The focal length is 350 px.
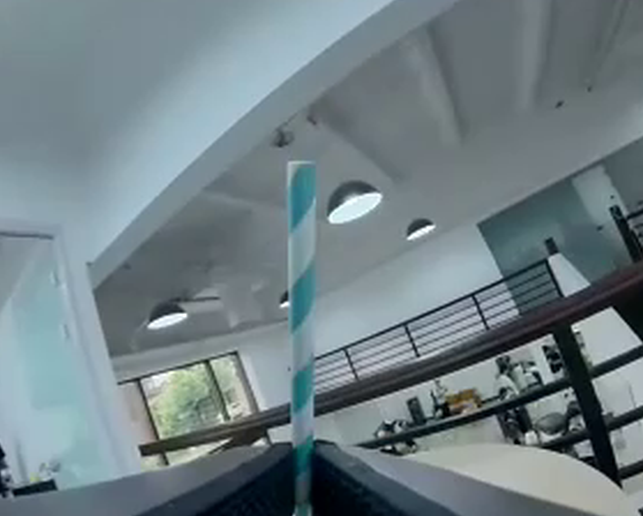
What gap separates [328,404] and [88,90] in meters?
2.592

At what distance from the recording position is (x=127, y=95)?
1.873 m

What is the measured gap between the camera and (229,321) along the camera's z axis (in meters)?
5.021

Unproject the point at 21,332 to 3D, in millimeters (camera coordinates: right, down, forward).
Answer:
(-1694, 417, 1562)

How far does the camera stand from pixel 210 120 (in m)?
1.470

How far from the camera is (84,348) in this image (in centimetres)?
160.6

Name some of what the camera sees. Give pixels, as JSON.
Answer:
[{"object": "straw", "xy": [298, 360]}]

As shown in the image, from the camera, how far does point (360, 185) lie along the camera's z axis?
2812 mm

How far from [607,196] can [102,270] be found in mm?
7706

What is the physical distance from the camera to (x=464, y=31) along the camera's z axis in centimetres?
334.7

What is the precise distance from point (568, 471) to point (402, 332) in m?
6.466

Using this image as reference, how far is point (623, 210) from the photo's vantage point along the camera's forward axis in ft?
17.391

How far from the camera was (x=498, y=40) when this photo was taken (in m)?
3.632

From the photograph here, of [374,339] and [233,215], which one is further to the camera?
[374,339]

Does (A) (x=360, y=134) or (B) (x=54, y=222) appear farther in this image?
(A) (x=360, y=134)

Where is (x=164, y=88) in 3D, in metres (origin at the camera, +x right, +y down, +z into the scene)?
(-0.846, -0.929, 1.687)

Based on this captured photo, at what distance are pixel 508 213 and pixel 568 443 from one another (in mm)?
6193

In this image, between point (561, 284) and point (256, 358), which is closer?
point (561, 284)
